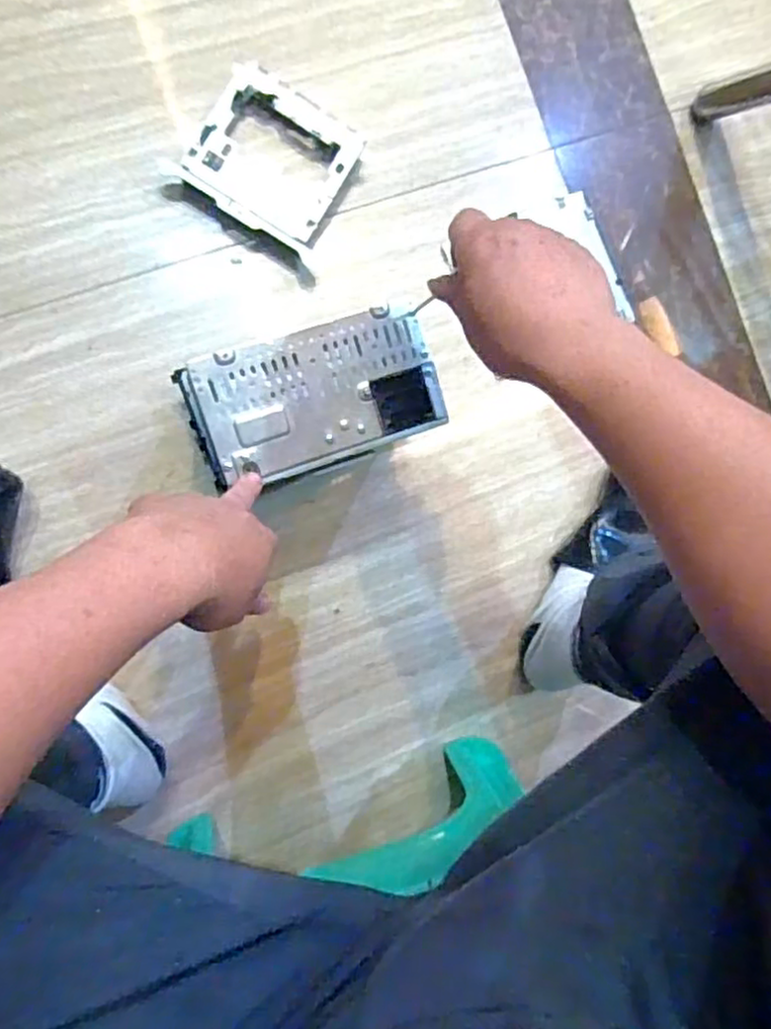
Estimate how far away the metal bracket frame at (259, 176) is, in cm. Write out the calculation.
Endpoints: (206, 116), (335, 203)
Physical size ~ 15.9 cm
Size in the image = sqrt((335 - 206)**2 + (203 - 116)**2) = 156 px
Focal length ~ 690 px
Distance = focal length * physical size / size in the image = 690 * 15.9 / 156 = 70.3 cm
